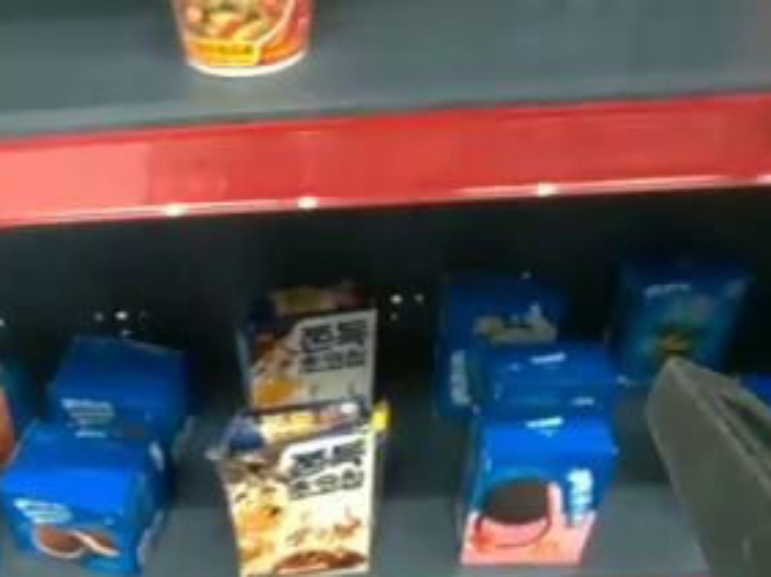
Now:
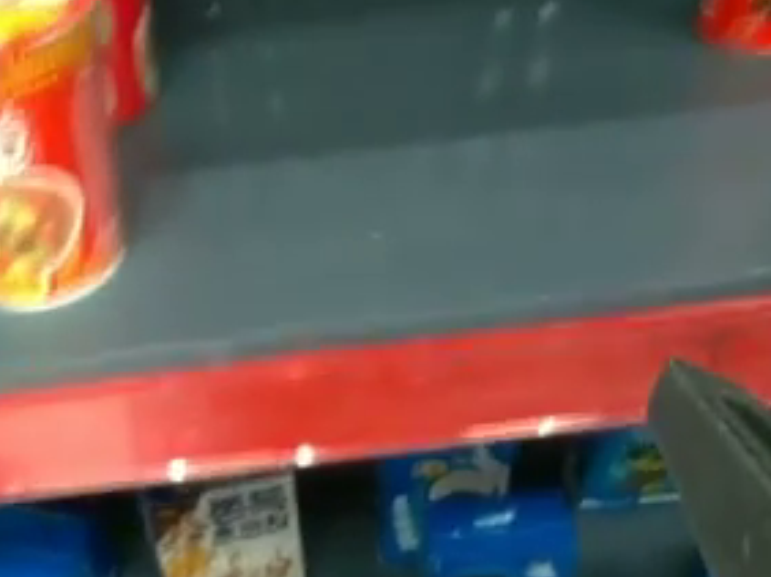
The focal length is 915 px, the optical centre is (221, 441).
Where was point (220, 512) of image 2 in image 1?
[309, 340]
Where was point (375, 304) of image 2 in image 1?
[517, 80]
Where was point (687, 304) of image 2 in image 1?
[757, 90]
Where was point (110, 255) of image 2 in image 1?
[304, 39]
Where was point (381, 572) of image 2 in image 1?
[436, 423]
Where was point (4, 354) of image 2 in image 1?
[225, 99]
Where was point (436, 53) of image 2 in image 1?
out of view
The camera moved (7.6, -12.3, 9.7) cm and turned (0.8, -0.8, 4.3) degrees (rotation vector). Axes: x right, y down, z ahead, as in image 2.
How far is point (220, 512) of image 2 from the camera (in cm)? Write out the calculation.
Match in image 1: (309, 340)
Lens distortion: small
Without the rotation = (309, 340) rotated by (-0.8, 0.8, -4.3) degrees = (314, 346)
Parallax in y = 346 − 512 = -166 px
Pixels from centre = 346 − 441 = -95 px
Depth = (focal length × move down − pixels from centre × move ahead) ÷ parallax = (915 × (-12.3) − (-95) × 9.7) ÷ (-166) = (-11254.5 − (-921.5)) ÷ (-166) = -10333 ÷ (-166) = 62.2 cm
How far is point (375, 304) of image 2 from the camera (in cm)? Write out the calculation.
Match in image 1: (517, 80)
Lens distortion: small
Without the rotation = (517, 80) rotated by (-0.8, 0.8, -4.3) degrees = (502, 72)
Parallax in y = 72 − 304 = -232 px
Pixels from centre = 72 − 441 = -369 px
Depth = (focal length × move down − pixels from centre × move ahead) ÷ parallax = (915 × (-12.3) − (-369) × 9.7) ÷ (-232) = (-11254.5 − (-3579.3)) ÷ (-232) = -7675.2 ÷ (-232) = 33.1 cm
